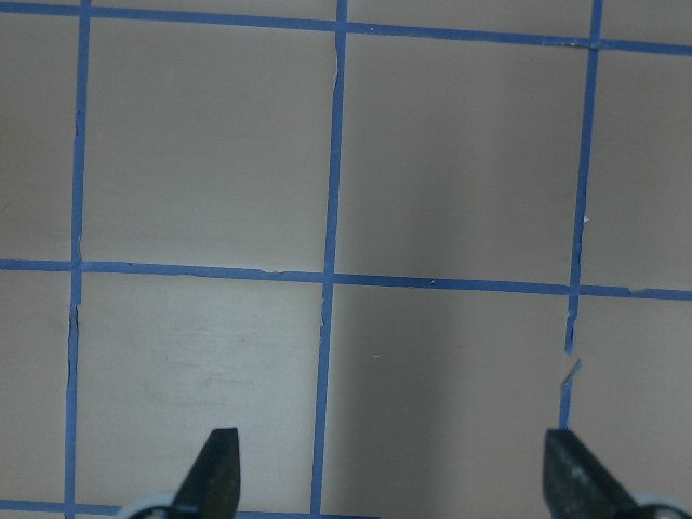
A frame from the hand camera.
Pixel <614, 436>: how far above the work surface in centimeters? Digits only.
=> 0.0
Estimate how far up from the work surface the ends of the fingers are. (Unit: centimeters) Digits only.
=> 32.7
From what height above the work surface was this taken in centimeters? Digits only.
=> 48.4
